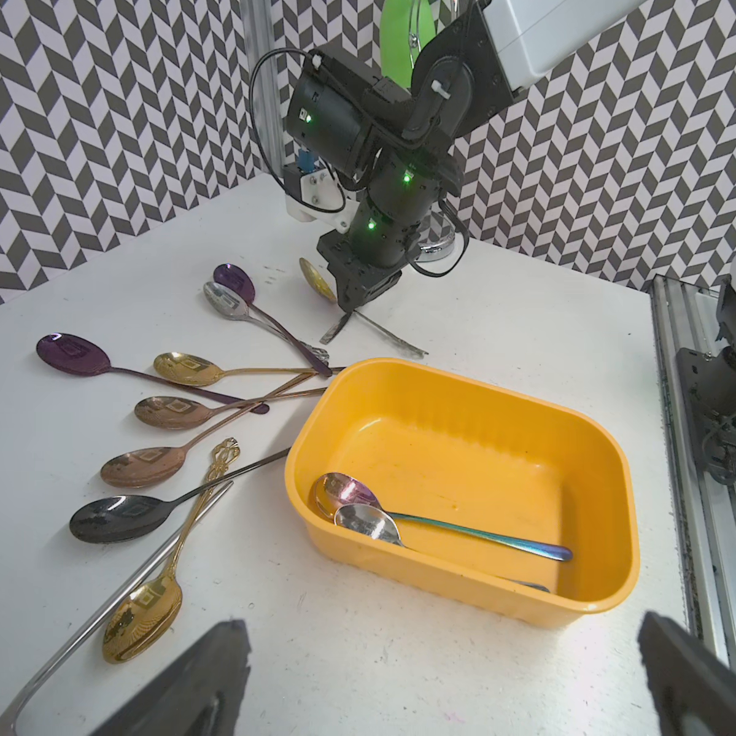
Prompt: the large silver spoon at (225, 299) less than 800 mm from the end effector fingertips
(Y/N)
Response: Y

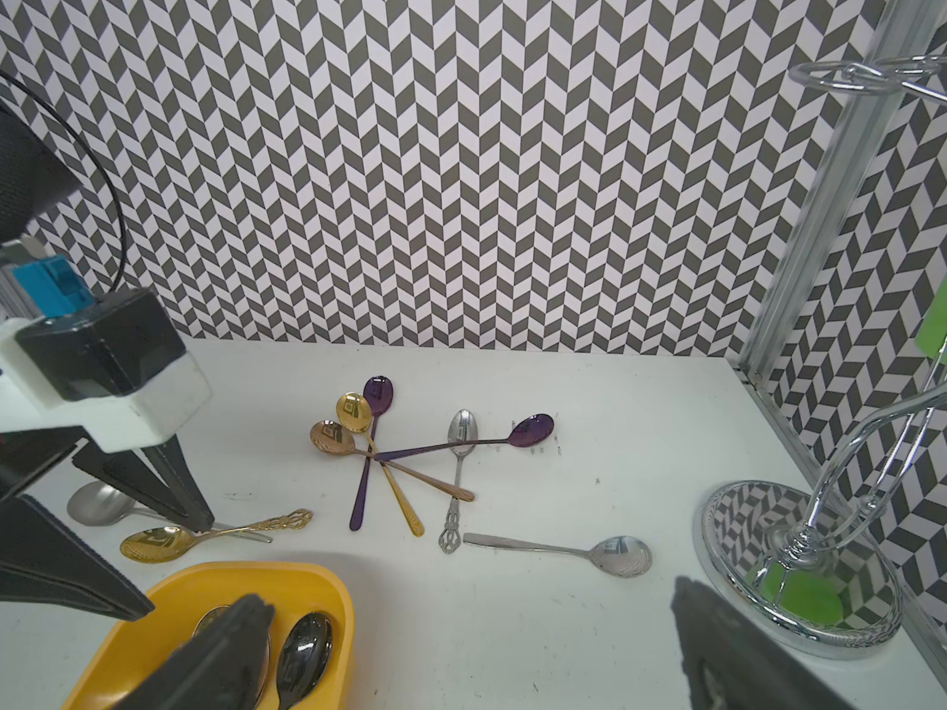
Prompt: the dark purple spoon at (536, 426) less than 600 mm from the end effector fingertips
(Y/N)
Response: Y

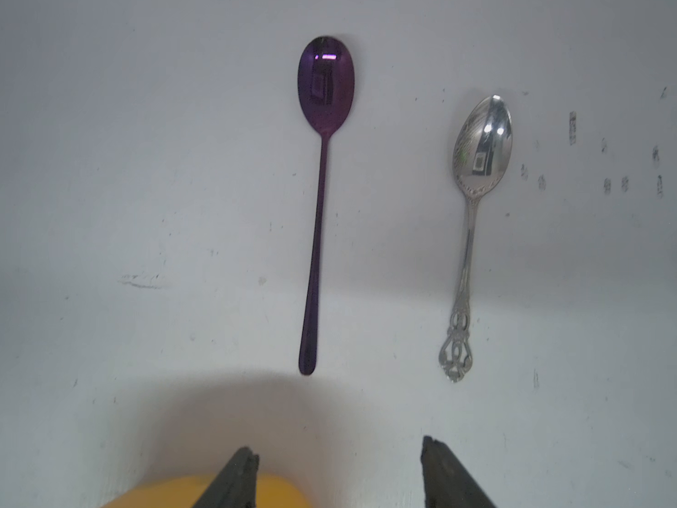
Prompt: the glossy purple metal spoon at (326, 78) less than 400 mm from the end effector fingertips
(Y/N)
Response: Y

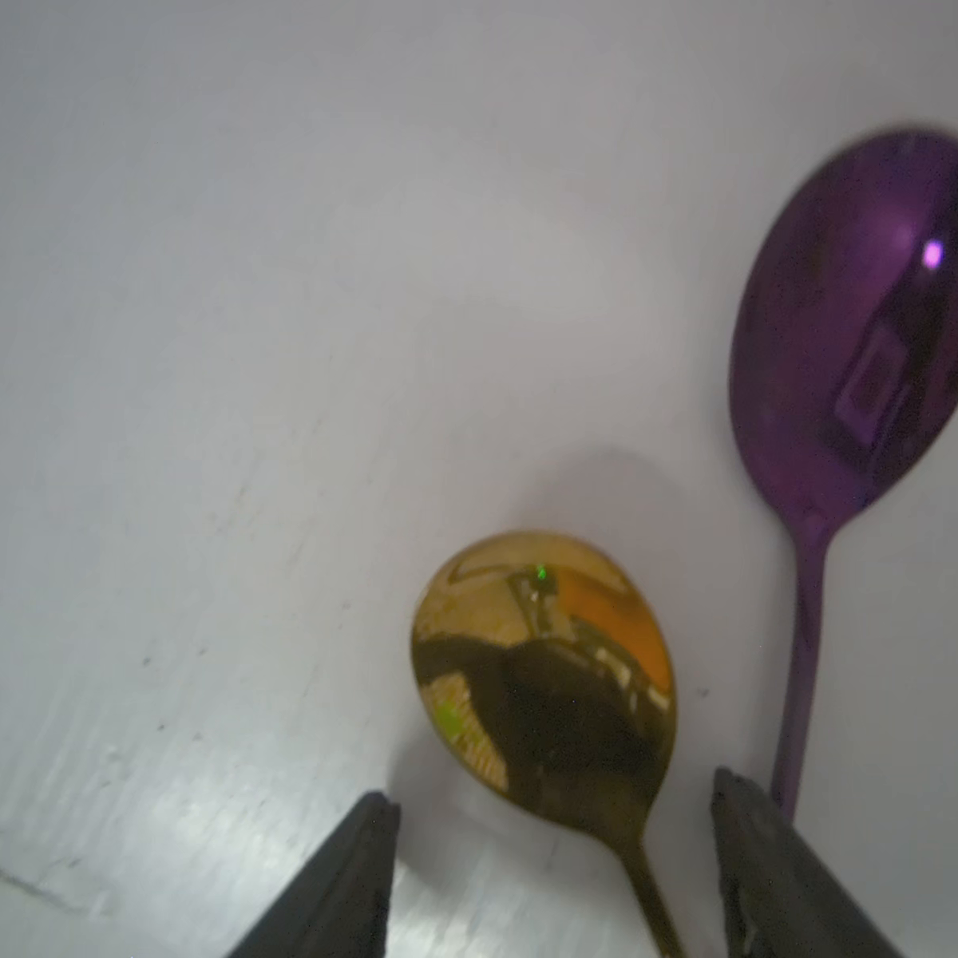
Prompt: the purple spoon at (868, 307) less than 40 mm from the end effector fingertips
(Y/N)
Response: N

